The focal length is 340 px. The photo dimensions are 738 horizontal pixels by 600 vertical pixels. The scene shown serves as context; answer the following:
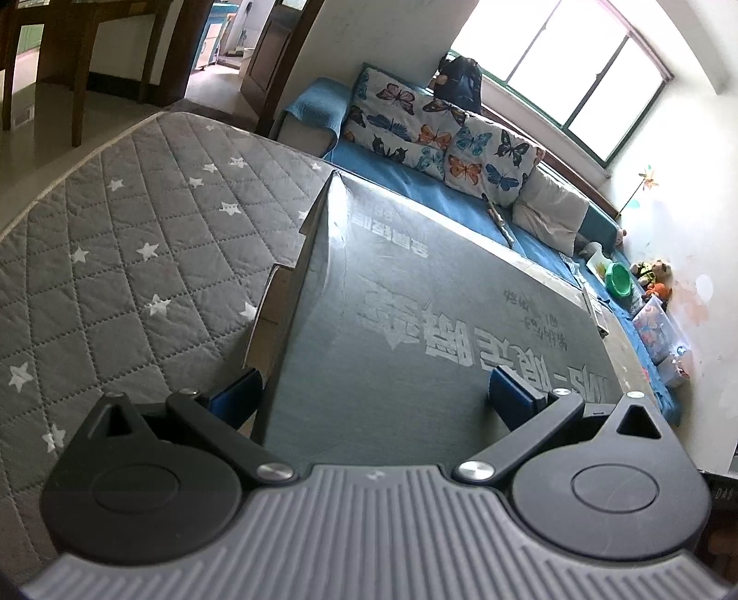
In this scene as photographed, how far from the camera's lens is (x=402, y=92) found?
1.61 m

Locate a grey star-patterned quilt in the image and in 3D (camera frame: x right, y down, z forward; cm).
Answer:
[115, 258], at (-25.1, -3.1, 26.1)

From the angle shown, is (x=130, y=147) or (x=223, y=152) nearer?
(x=130, y=147)

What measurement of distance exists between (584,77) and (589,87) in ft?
0.37

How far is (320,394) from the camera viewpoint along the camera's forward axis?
4.08 inches

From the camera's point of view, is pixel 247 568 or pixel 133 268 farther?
pixel 133 268

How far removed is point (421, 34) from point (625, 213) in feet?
7.41

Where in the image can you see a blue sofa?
(415,194)

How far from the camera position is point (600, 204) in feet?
8.16

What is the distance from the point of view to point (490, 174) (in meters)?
1.84

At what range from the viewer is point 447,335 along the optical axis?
14.6 cm

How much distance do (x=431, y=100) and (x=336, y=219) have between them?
1.80 m

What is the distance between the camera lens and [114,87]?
61.25 inches

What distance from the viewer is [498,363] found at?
152mm

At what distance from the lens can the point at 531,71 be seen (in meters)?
2.25

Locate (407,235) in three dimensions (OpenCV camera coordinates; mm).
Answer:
(15, -27, 171)

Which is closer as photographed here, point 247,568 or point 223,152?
point 247,568

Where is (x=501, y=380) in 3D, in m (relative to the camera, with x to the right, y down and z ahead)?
(0.048, 0.035, 0.125)

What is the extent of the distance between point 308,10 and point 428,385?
212.4 cm

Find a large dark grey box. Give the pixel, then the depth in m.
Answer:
(438, 286), 0.161 m
